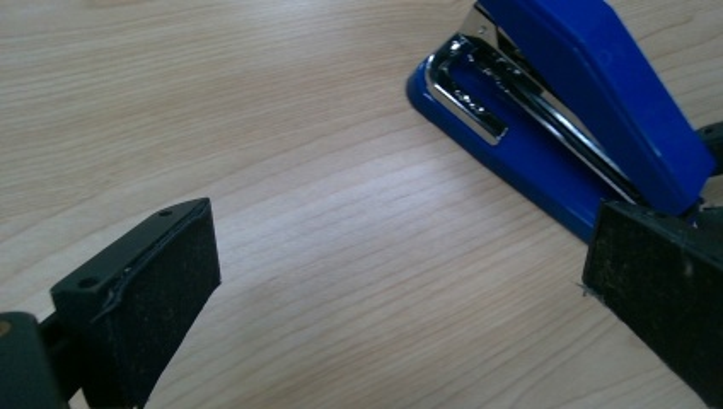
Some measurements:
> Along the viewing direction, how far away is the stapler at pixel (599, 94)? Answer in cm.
12.3 cm
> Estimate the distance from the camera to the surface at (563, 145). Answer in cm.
15.5 cm
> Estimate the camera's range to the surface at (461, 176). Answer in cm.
16.0 cm
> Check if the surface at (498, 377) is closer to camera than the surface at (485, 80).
yes
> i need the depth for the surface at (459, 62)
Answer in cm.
16.2 cm
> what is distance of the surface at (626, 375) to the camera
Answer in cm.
14.1 cm
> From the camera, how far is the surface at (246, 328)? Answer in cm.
13.1 cm
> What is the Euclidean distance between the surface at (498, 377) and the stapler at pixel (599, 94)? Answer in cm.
10.5 cm
